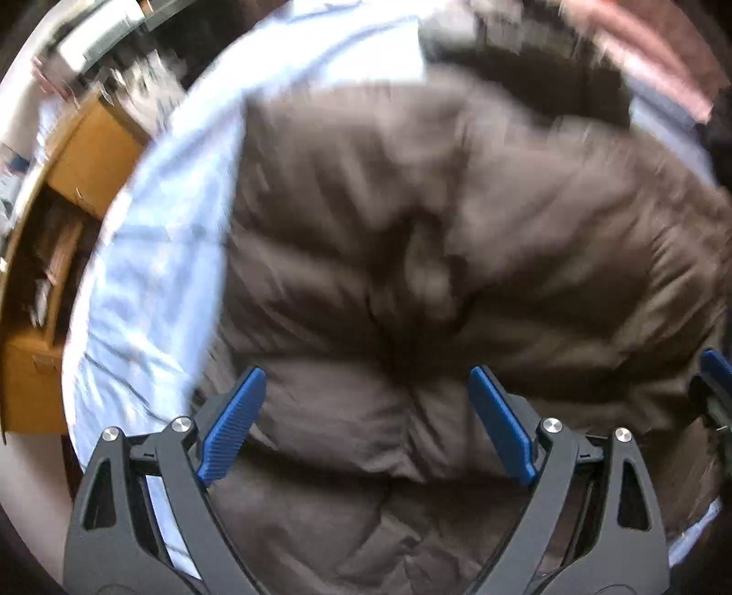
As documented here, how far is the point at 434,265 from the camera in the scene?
15.9cm

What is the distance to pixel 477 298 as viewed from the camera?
15.4 cm

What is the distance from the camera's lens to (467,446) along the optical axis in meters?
0.142

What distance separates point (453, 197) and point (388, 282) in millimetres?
66

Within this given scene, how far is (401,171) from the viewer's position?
0.166 m

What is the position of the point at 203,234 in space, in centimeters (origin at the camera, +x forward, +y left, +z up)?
(22.4, 14.9, 5.3)

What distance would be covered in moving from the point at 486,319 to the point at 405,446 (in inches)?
3.50

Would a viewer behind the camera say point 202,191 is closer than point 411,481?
No

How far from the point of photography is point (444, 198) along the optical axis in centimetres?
16.1

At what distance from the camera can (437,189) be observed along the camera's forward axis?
0.532ft

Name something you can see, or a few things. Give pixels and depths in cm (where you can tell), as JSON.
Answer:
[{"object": "brown puffer jacket", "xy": [411, 256], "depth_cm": 16.3}, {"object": "wooden cabinet", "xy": [87, 151]}]

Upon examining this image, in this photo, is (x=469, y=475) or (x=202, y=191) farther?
(x=202, y=191)

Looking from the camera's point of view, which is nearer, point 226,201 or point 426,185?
point 426,185

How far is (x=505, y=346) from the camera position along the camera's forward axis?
0.148 metres

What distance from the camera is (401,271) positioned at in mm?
161

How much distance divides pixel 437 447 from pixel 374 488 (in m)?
0.046

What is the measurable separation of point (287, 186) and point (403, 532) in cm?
24.4

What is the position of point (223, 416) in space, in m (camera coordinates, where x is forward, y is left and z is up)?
(0.080, 0.048, -0.042)
